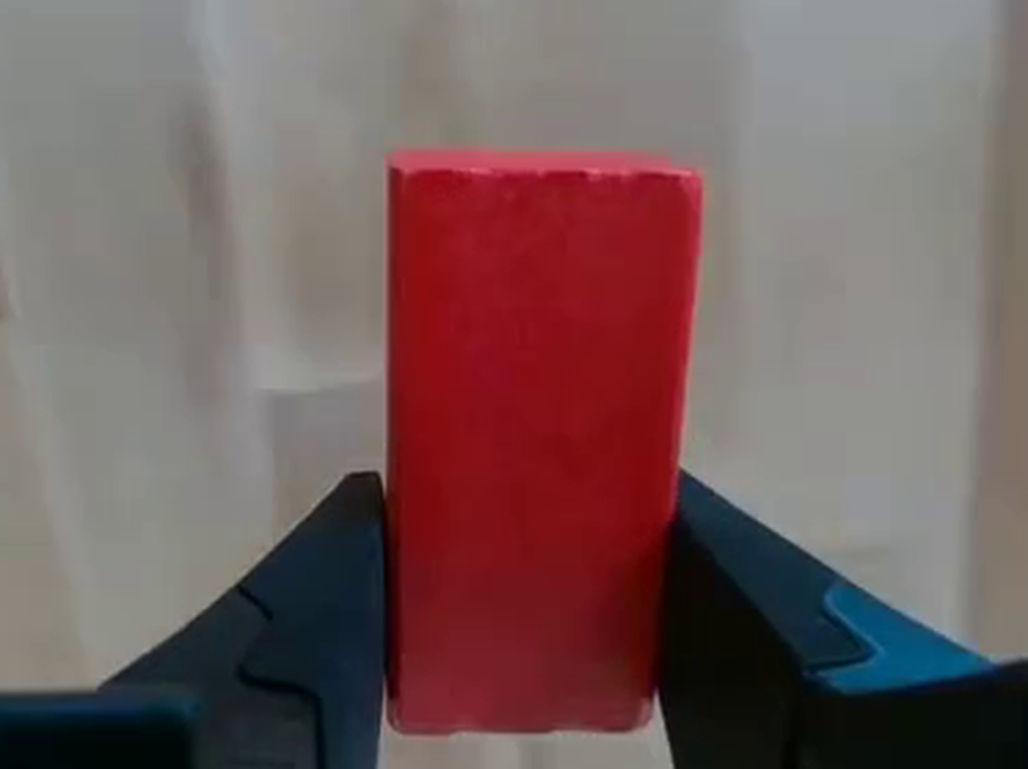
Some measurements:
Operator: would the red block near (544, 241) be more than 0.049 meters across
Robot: no
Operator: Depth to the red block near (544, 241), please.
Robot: 3.2 inches
